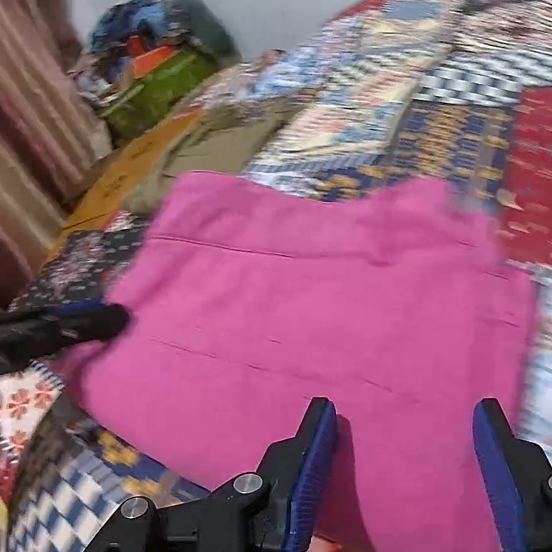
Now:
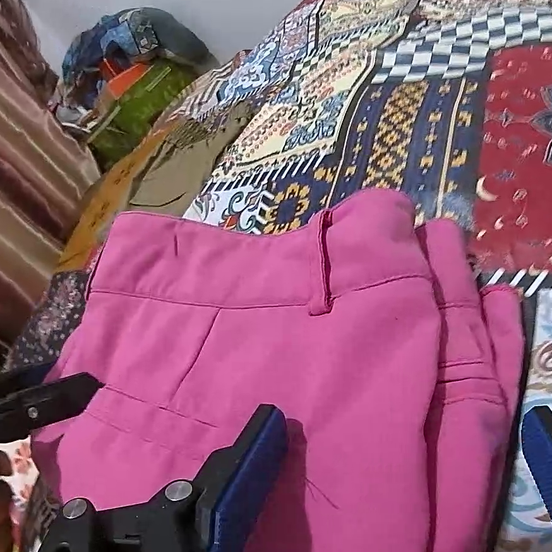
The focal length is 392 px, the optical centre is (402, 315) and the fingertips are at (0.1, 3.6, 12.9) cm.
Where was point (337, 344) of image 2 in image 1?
[396, 290]
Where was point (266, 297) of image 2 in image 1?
[334, 250]
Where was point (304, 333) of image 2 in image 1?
[368, 280]
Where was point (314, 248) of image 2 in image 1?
[380, 214]
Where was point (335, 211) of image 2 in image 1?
[399, 190]
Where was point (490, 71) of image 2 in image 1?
[520, 105]
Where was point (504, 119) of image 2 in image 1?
[530, 147]
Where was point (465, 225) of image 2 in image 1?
[493, 225]
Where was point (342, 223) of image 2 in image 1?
[405, 199]
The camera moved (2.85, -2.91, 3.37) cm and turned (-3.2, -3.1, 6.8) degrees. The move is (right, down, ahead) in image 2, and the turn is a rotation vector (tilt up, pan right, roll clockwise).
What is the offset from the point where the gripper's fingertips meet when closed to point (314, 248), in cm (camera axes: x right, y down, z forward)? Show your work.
Same point in image 1: (380, 214)
Lens distortion: small
Without the rotation = (380, 214) rotated by (3.2, 3.1, -6.8) degrees = (388, 193)
Parallax in x = 388 - 314 = 74 px
Pixels from centre = 388 - 402 = -14 px
Depth = (focal length * move right - pixels from centre * move ahead) / parallax = (392 * 2.85 - (-14) * 3.37) / 74 = (1117.2 - (-47.18)) / 74 = 1164.38 / 74 = 15.7 cm
Right of the camera = (x - centre x) * depth / focal length = (314 - 402) * 15.7 / 392 = -3.5 cm
Down from the camera = (y - centre y) * depth / focal length = (248 - 315) * 15.7 / 392 = -2.7 cm
Offset = (right, down, depth) - fingertips = (-3.5, -2.7, 15.7) - (0.1, 3.6, 12.9) = (-3.6, -6.3, 2.8) cm
Is that point where the fingertips would close? no
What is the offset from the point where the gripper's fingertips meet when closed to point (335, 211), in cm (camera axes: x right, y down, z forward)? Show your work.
Same point in image 1: (399, 190)
Lens distortion: small
Without the rotation = (399, 190) rotated by (3.2, 3.1, -6.8) degrees = (404, 165)
Parallax in x = 404 - 335 = 69 px
Pixels from centre = 404 - 402 = 2 px
Depth = (focal length * move right - pixels from centre * move ahead) / parallax = (392 * 2.85 - 2 * 3.37) / 69 = (1117.2 - 6.74) / 69 = 1110.46 / 69 = 16.1 cm
Right of the camera = (x - centre x) * depth / focal length = (335 - 402) * 16.1 / 392 = -2.8 cm
Down from the camera = (y - centre y) * depth / focal length = (211 - 315) * 16.1 / 392 = -4.3 cm
Offset = (right, down, depth) - fingertips = (-2.8, -4.3, 16.1) - (0.1, 3.6, 12.9) = (-2.9, -7.9, 3.2) cm
Is that point where the fingertips would close? no
